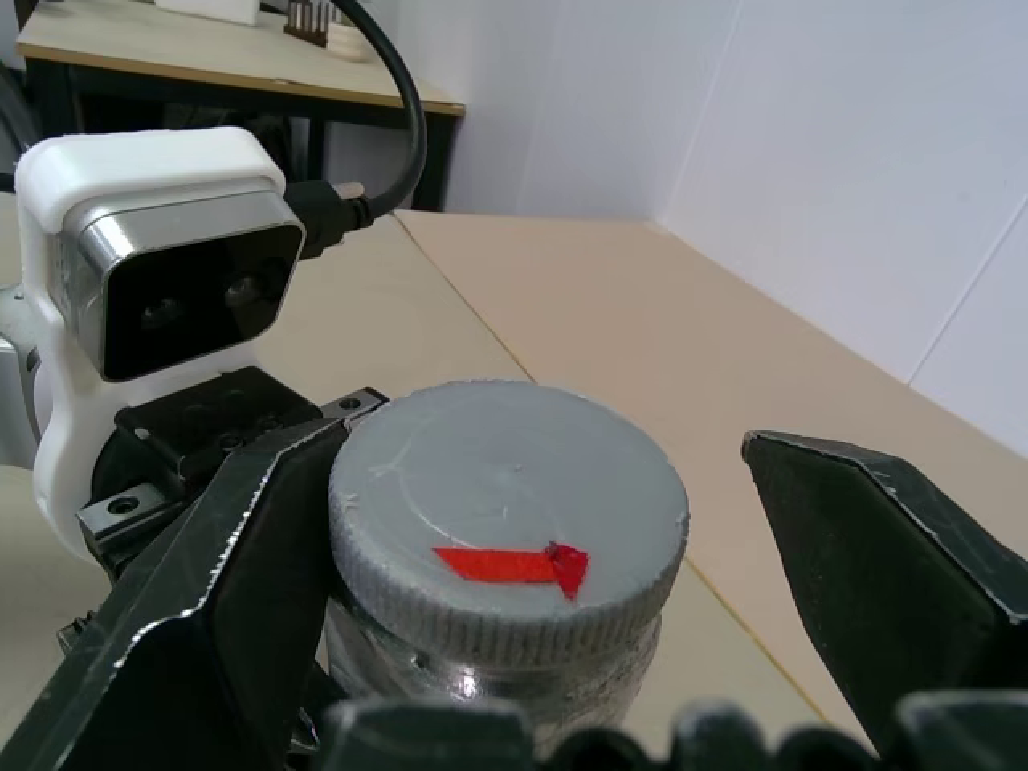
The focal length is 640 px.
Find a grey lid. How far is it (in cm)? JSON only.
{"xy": [506, 500], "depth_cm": 7.9}
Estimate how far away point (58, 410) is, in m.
0.141
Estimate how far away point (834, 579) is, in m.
0.078
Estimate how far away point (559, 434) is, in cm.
9.2
